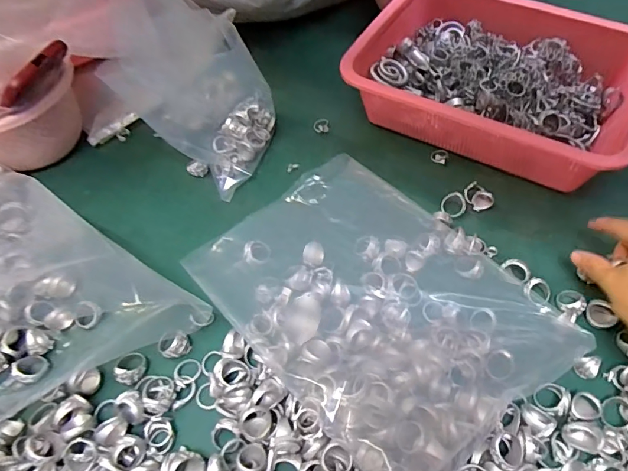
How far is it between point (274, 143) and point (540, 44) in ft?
1.094

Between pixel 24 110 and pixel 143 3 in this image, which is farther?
pixel 143 3

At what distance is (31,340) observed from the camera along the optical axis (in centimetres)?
39.4

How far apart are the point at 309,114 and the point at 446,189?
18.9 cm

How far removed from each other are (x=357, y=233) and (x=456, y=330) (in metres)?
0.130

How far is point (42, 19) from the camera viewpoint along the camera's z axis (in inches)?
20.58

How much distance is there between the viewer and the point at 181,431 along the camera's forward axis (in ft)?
1.176

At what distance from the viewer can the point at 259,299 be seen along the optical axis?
406 millimetres

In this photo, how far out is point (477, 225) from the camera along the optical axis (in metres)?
0.437

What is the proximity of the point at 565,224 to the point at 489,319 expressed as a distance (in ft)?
0.489

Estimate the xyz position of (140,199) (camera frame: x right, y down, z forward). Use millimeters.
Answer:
(-188, -39, 505)

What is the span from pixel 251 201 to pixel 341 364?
0.705 feet

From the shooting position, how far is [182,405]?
36.6 cm

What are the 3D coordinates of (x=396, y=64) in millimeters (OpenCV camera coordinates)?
(95, -196, 513)

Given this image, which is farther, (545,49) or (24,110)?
(545,49)

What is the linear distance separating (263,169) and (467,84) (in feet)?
0.798

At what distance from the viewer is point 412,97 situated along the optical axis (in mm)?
478

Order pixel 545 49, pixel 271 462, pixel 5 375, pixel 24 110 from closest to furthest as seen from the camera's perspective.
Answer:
1. pixel 271 462
2. pixel 5 375
3. pixel 24 110
4. pixel 545 49

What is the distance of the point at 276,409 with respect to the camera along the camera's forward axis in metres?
0.350

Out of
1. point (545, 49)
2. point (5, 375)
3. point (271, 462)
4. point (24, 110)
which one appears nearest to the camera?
point (271, 462)

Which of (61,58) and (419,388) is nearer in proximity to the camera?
(419,388)

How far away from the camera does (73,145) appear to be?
54.0 cm

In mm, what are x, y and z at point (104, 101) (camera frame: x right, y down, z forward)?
(-244, -157, 548)
